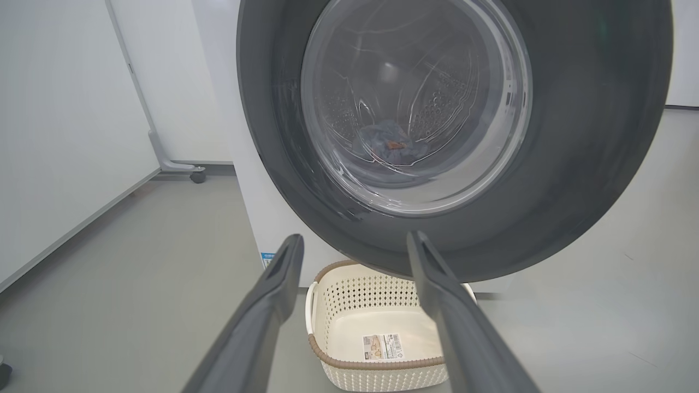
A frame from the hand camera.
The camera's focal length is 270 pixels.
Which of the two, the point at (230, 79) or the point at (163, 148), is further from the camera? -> The point at (163, 148) is more distant.
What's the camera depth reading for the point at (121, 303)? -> It's roughly 53.0cm from the lens.
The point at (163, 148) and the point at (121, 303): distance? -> I'd say 75.0cm.
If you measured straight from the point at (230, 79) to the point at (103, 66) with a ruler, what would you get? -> Somewhere around 77.6cm.
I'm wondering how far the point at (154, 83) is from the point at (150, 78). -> Close to 1.9cm.
